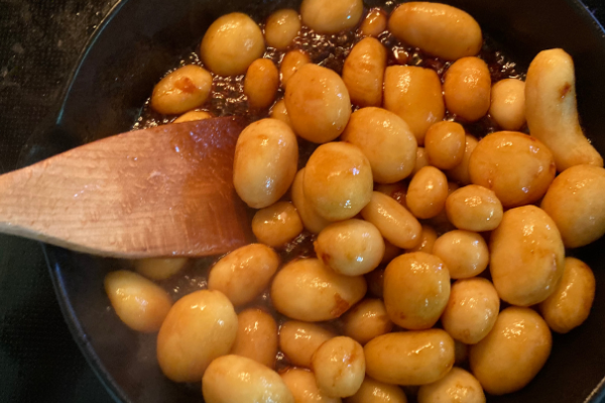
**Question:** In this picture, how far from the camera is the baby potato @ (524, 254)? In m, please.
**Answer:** Estimated at 0.299 m.

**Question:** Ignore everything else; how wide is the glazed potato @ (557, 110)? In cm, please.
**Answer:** Best guess: 2.5 cm.

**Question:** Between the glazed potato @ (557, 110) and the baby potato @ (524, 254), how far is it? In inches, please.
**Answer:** They're about 3.0 in apart.

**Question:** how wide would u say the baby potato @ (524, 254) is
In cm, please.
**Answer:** Close to 3.3 cm.

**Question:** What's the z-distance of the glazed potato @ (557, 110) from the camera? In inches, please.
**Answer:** Somewhere near 12.7 in.

